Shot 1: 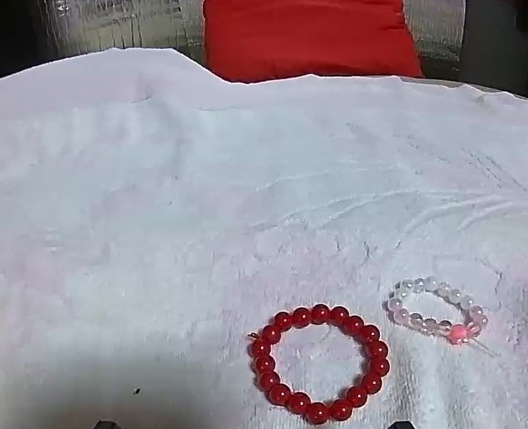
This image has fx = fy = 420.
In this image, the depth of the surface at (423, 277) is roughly 0.22 meters.
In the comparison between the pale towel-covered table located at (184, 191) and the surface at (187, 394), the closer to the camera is the surface at (187, 394).
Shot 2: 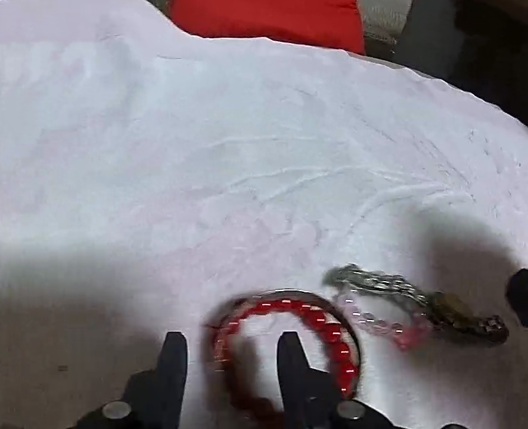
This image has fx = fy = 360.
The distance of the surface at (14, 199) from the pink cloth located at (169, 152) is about 0.11 meters.
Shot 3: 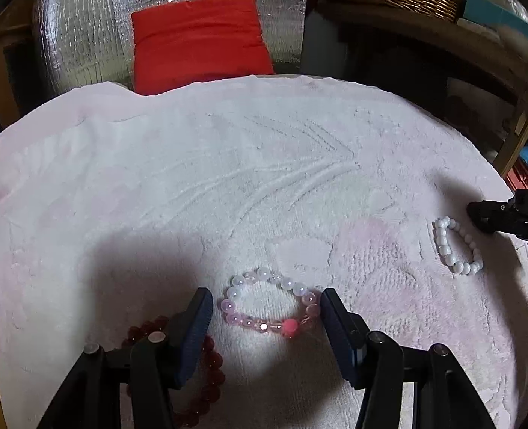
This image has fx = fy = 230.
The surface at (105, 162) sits 0.22 meters from the camera.
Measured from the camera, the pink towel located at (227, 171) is 0.20 meters away.
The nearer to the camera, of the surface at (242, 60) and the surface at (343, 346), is the surface at (343, 346).
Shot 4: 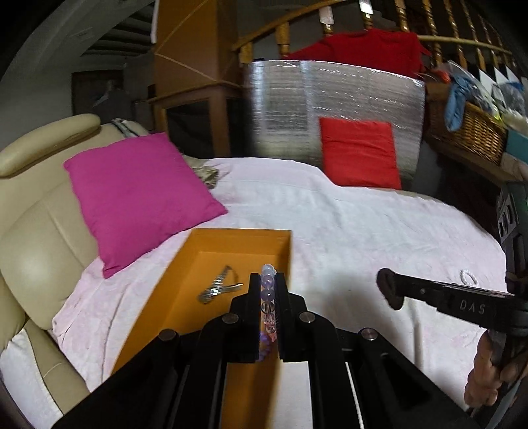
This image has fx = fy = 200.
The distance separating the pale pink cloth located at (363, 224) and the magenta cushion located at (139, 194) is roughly 0.58 meters.
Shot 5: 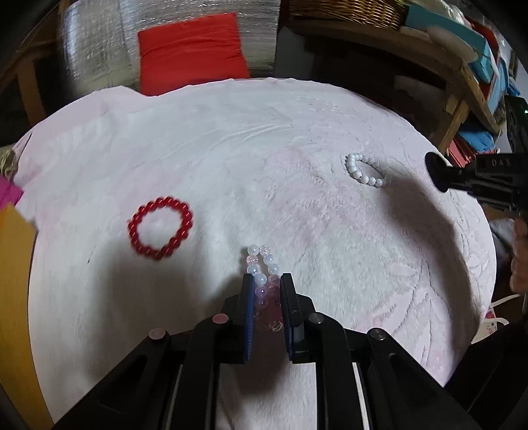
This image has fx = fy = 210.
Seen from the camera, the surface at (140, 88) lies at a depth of 0.51 meters.
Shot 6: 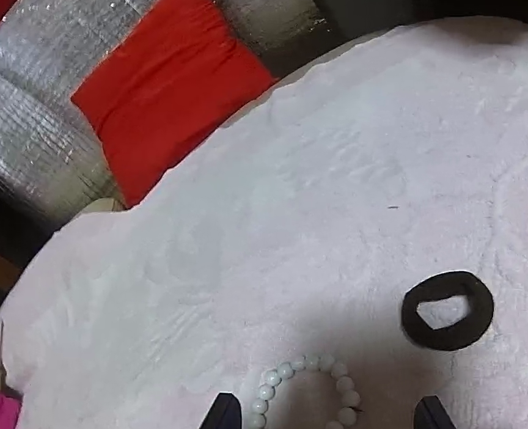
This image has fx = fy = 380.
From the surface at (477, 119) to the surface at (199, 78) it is 0.60 meters.
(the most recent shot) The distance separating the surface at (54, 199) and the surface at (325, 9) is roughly 0.93 meters.
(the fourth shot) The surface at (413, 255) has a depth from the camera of 0.36 meters.
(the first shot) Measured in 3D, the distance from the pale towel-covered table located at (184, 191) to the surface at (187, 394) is 0.18 meters.
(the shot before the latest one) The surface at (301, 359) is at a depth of 0.06 meters.
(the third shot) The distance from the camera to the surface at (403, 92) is 0.65 meters.
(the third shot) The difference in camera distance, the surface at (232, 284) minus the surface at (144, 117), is -0.17 meters.
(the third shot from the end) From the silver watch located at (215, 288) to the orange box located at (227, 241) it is 0.10 meters.
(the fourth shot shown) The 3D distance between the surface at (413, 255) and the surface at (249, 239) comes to 0.37 meters.
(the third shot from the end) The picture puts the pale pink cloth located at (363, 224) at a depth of 0.48 meters.
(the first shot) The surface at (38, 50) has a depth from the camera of 0.88 meters.
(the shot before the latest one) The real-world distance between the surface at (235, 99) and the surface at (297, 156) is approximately 0.22 meters.
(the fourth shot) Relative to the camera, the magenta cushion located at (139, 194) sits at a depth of 0.43 meters.
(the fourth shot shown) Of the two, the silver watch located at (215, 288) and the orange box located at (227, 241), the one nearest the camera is the silver watch.
